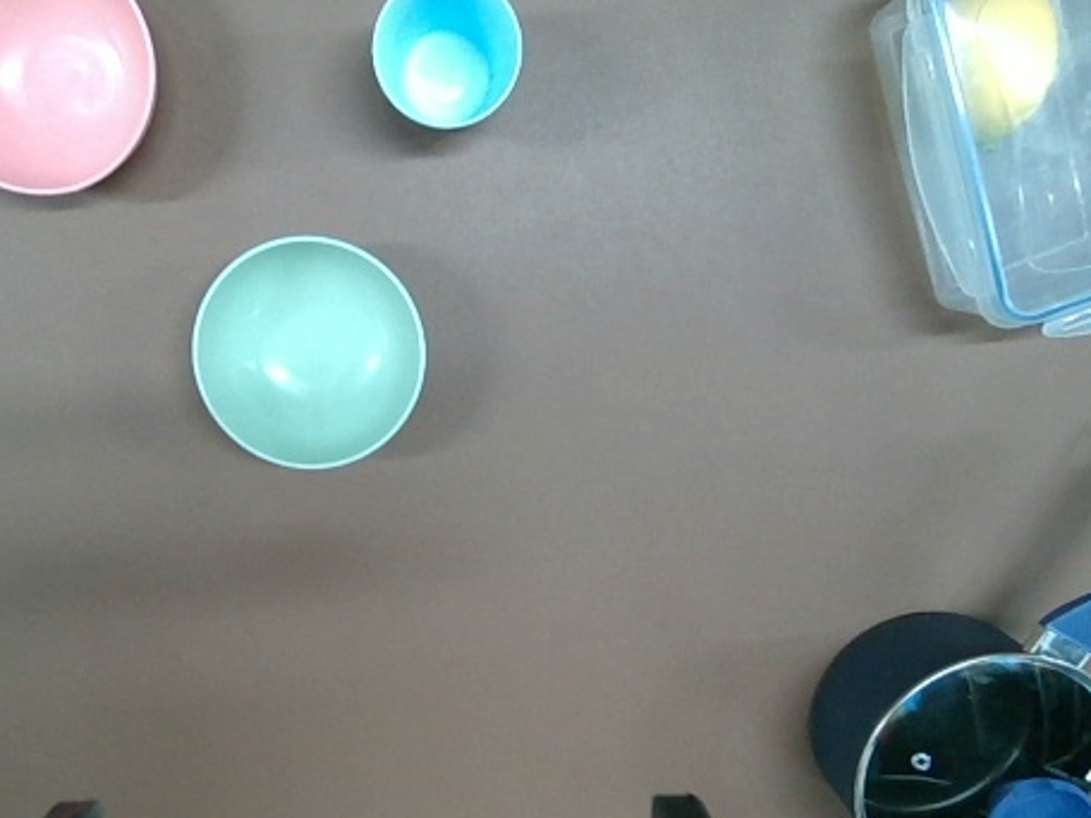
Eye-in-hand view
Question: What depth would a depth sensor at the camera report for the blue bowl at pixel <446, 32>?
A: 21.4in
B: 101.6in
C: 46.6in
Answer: A: 21.4in

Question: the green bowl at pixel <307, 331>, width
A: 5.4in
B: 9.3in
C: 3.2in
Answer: A: 5.4in

